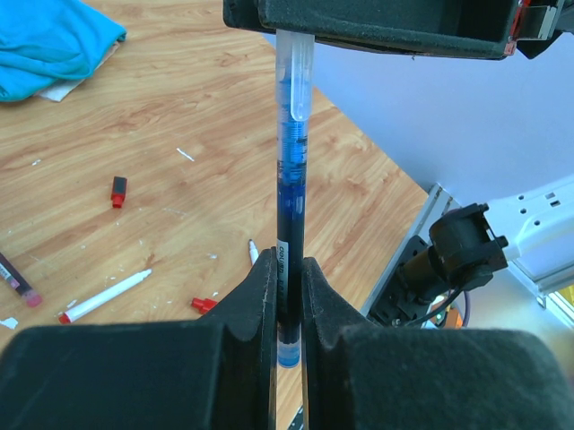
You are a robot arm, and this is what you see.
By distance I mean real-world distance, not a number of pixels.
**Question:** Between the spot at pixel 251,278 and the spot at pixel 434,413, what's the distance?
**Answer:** 3.4 inches

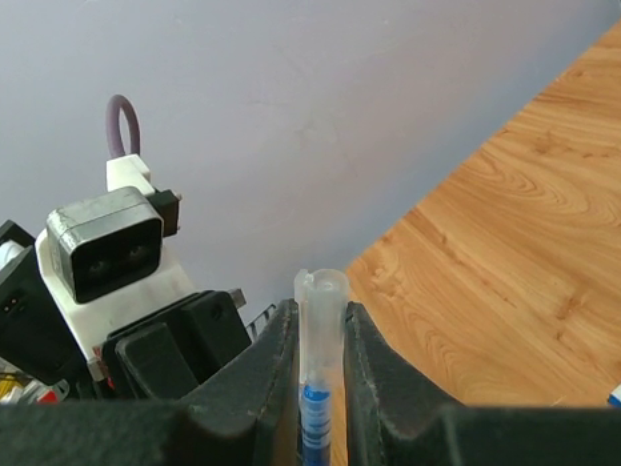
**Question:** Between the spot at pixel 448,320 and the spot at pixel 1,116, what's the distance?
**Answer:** 23.0 inches

